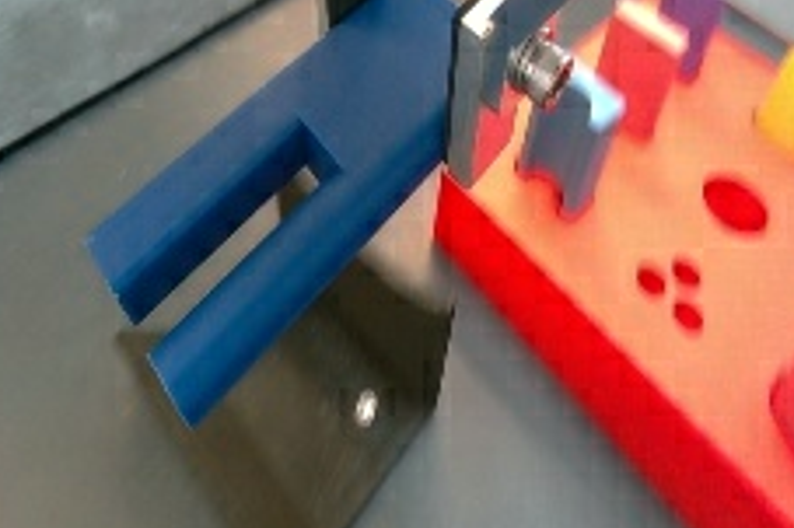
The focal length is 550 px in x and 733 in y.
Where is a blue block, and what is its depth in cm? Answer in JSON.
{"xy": [568, 145], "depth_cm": 28.4}
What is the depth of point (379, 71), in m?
0.144
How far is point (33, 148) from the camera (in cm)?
36.9
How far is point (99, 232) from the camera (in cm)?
12.3
